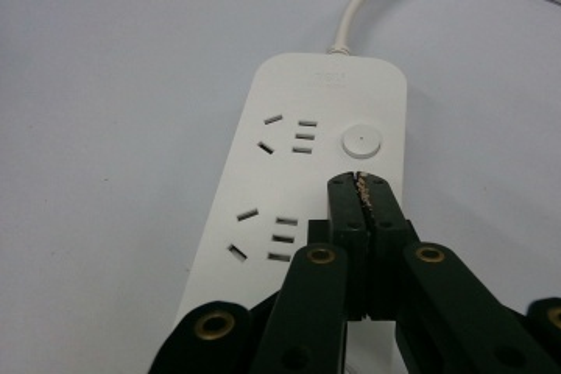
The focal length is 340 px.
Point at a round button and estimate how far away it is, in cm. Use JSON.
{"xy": [360, 137], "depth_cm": 12.9}
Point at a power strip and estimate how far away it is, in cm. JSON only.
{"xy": [321, 128], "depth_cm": 13.4}
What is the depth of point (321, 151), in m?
0.13
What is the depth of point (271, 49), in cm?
20.4
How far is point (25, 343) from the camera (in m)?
0.13
